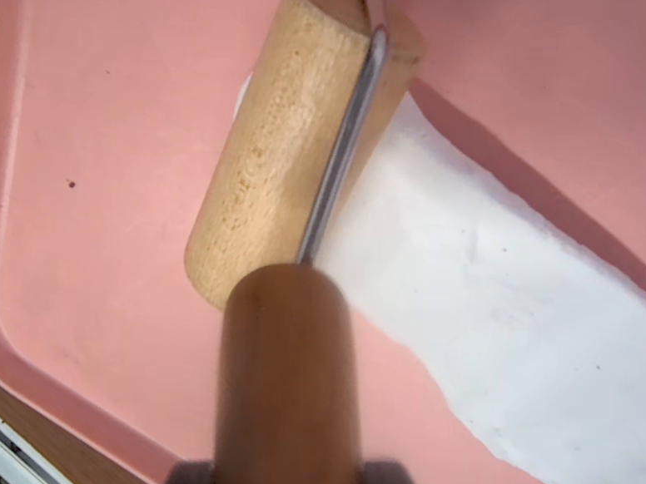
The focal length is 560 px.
1. Estimate the distance from the camera to the surface at [424, 431]. Round it.
Measured from the camera, the surface at [424, 431] is 21 cm away.
2. Tell me the distance between the camera and the surface at [573, 413]. Round it.
The estimated depth of the surface at [573, 413] from the camera is 19 cm.
3. Guess how far the surface at [219, 26] is from the lens. Round it.
From the viewpoint of this photo, the surface at [219, 26] is 17 cm away.
4. Depth order question: does the surface at [66, 451] come after the surface at [141, 39] going away from the camera? True or false?
true
5. Next, the distance between the surface at [66, 451] and the surface at [219, 26]. Round it.
The distance from the surface at [66, 451] to the surface at [219, 26] is 21 cm.
